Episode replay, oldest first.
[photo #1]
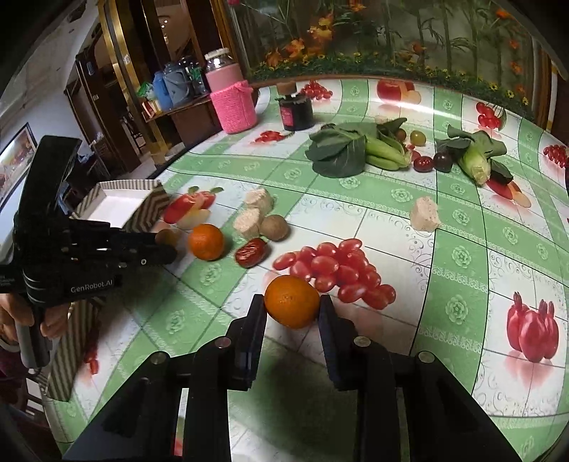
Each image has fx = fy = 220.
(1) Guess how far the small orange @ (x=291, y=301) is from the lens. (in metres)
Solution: 0.104
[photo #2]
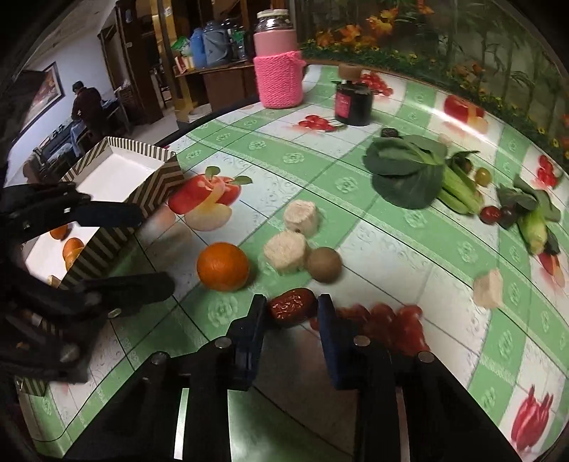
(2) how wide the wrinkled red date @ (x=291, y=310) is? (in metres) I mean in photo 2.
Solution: 0.027
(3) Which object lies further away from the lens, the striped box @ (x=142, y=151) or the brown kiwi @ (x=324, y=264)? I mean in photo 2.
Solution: striped box
